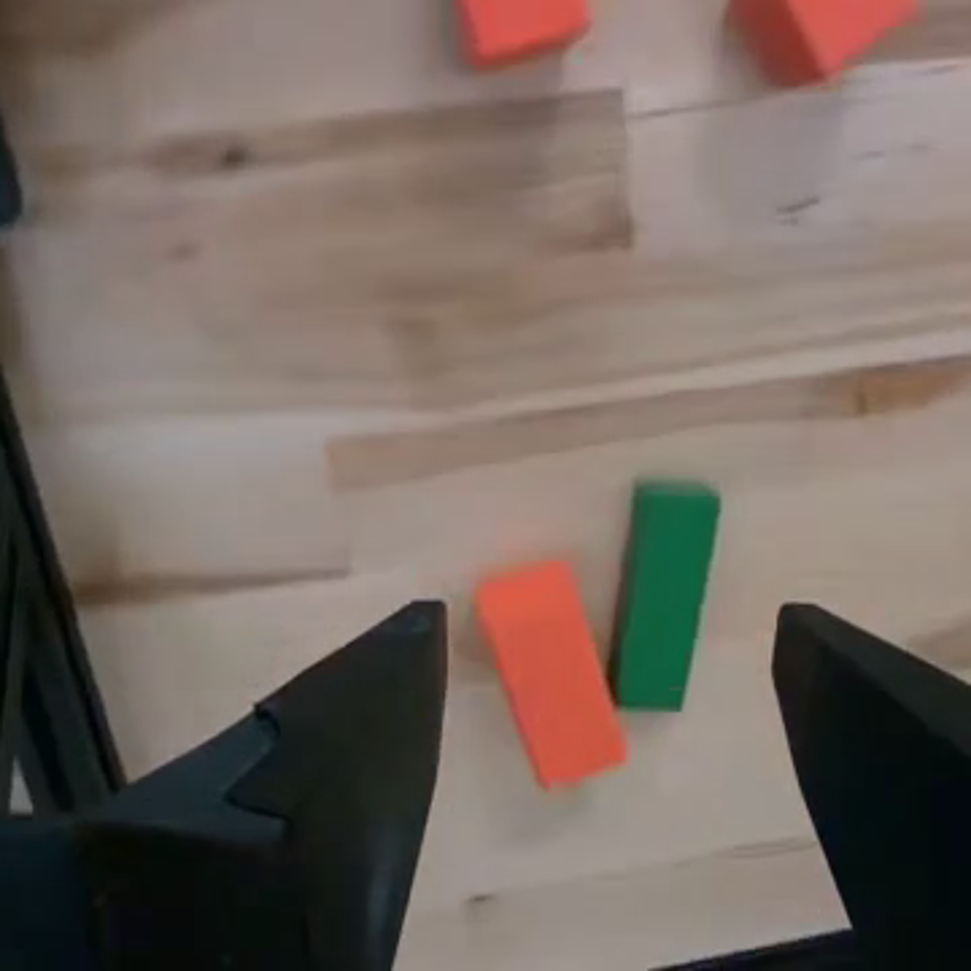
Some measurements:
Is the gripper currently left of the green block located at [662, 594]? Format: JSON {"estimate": true}
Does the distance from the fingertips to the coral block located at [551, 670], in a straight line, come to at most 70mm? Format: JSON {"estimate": false}
